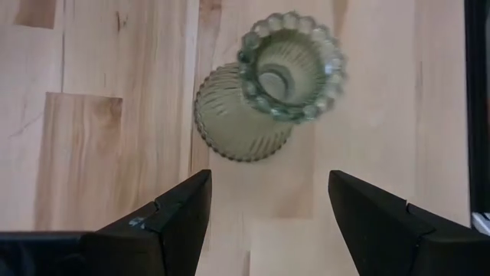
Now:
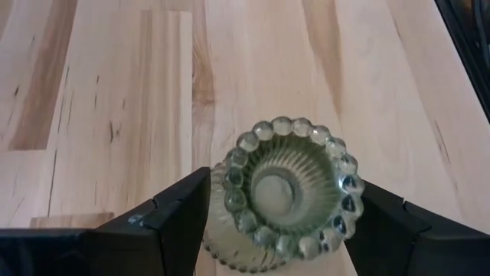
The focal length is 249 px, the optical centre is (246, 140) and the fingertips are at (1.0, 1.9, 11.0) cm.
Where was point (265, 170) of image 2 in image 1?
[266, 65]
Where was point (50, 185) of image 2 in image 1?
[61, 64]
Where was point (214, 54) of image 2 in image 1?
out of view
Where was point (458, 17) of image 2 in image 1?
out of view
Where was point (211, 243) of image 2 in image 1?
[207, 132]
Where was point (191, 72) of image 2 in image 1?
out of view
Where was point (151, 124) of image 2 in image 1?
[157, 20]
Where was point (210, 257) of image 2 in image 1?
[205, 146]
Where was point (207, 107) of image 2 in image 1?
[213, 12]
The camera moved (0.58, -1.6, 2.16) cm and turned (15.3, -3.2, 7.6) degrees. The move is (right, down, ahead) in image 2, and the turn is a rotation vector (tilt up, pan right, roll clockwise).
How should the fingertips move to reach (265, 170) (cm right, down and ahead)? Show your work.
Match in image 1: (266, 65)
Lens distortion: small
Corrected for the turn = (266, 65) rotated by (-15.3, 3.2, -7.6) degrees = (274, 130)
Parallax in y = 130 - 170 = -40 px
Pixels from centre = 130 - 140 = -10 px
Depth = (focal length * move down - pixels from centre * move ahead) / parallax = (249 * (-1.6) - (-10) * 2.16) / (-40) = (-398.4 - (-21.6)) / (-40) = -376.8 / (-40) = 9.4 cm
Right of the camera = (x - centre x) * depth / focal length = (265 - 246) * 9.4 / 249 = 0.7 cm
Down from the camera = (y - centre y) * depth / focal length = (170 - 140) * 9.4 / 249 = 1.1 cm
Offset = (right, down, depth) - fingertips = (0.7, 1.1, 9.4) - (1.0, 1.9, 11.0) = (-0.3, -0.8, -1.6) cm
Would closing now pinch that exact spot? maybe
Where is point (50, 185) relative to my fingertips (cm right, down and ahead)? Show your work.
Match in image 1: (61, 64)
Lens distortion: small
Corrected for the turn = (61, 64) rotated by (-15.3, 3.2, -7.6) degrees = (83, 156)
Parallax in x = 83 - 50 = 33 px
Pixels from centre = 83 - 246 = -163 px
Depth = (focal length * move right - pixels from centre * move ahead) / parallax = (249 * 0.58 - (-163) * 2.16) / 33 = (144.42 - (-352.08)) / 33 = 496.5 / 33 = 15.0 cm
Right of the camera ≈ -12.0 cm
Down from the camera ≈ 2.8 cm
Offset = (right, down, depth) - fingertips = (-12.0, 2.8, 15.0) - (1.0, 1.9, 11.0) = (-13.0, 0.9, 4.0) cm
Would closing now pinch that exact spot? no
